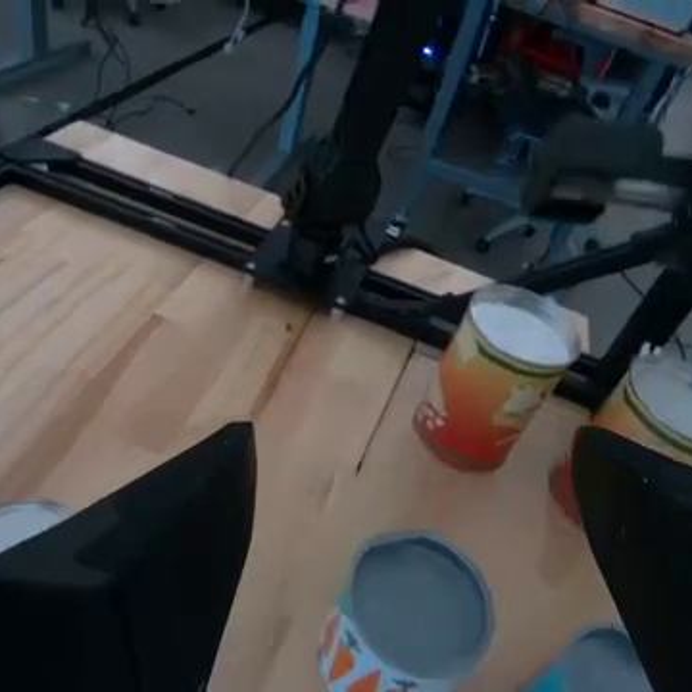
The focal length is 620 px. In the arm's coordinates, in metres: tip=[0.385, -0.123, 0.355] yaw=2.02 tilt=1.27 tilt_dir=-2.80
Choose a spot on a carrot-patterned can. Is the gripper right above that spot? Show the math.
Carrot-patterned can: at (512, 352)
Where the gripper would land: below the picture
Gap right in the picture ≈ 0.103 m
Gap up in the picture ≈ 0.191 m
Picture right, in the arm's axes = (cos(yaw), sin(yaw)) = (cos(2.02), sin(2.02)) = (-0.434, 0.901)
Picture up, in the arm's axes = (-sin(yaw), cos(yaw)) = (-0.901, -0.434)
Move = gap right × picture right + gap up × picture up = 0.103 × (-0.434, 0.901) + 0.191 × (-0.901, -0.434) = (-0.217, 0.010) m
New position = tip + move = (0.385, -0.123) + (-0.217, 0.010) = (0.168, -0.113) m
Distance to move = √((-0.217)² + 0.010²) = 0.217 m
Lined up (within 0.02 m)? 0.217 ≥ 0.02, so no
